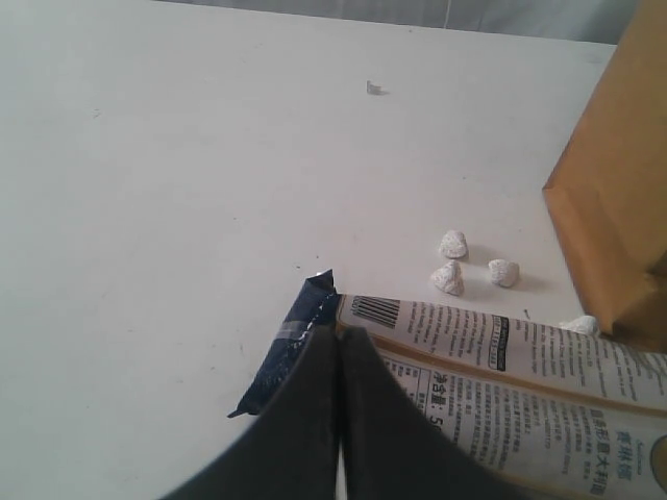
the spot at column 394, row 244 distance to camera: 34.3 cm
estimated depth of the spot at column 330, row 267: 32.2 cm
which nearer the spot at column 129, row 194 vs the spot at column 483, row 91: The spot at column 129, row 194
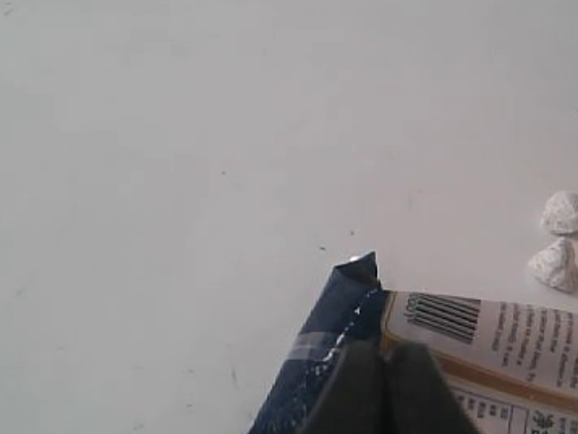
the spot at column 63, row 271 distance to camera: 31.5 cm
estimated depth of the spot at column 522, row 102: 40.1 cm
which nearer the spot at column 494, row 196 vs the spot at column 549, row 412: The spot at column 549, row 412
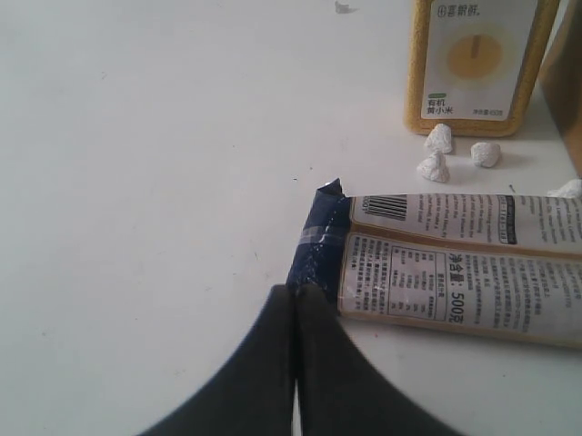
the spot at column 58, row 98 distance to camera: 42.9 cm
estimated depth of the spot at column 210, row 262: 26.9 cm
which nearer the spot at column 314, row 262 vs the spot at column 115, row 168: The spot at column 314, row 262
